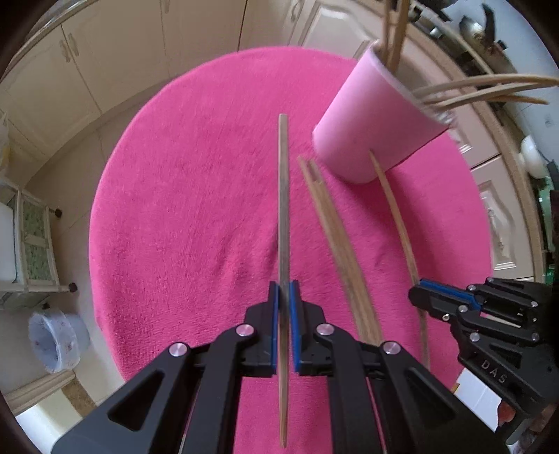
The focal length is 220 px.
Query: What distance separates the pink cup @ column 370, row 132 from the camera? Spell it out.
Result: Thirteen centimetres.
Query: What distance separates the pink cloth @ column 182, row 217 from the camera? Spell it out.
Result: Fourteen centimetres.
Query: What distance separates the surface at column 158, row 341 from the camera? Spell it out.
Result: Twelve centimetres.
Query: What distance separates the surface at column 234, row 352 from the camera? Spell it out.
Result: Seven centimetres.
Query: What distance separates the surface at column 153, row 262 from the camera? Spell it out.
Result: Thirteen centimetres.
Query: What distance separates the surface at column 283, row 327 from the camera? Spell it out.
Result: Eleven centimetres.
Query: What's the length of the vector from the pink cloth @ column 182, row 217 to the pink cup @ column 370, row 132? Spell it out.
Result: Fifteen centimetres.
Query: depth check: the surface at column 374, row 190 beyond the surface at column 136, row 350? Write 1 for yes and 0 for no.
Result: 1
